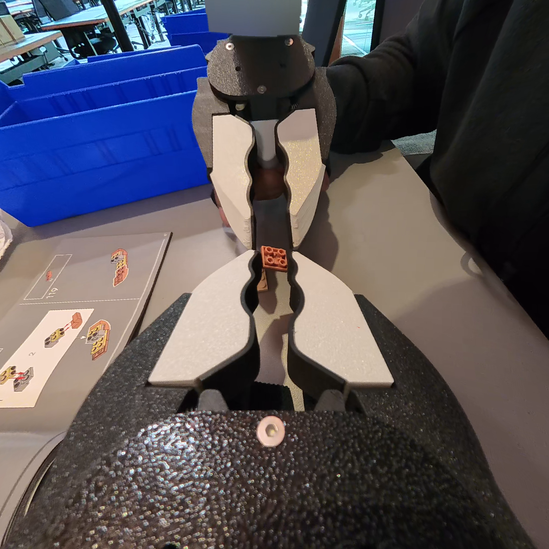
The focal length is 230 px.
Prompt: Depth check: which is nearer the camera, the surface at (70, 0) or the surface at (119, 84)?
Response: surface at (119, 84)

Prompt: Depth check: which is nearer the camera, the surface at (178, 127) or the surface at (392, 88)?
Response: surface at (178, 127)

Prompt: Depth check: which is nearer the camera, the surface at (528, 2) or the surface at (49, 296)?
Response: surface at (528, 2)

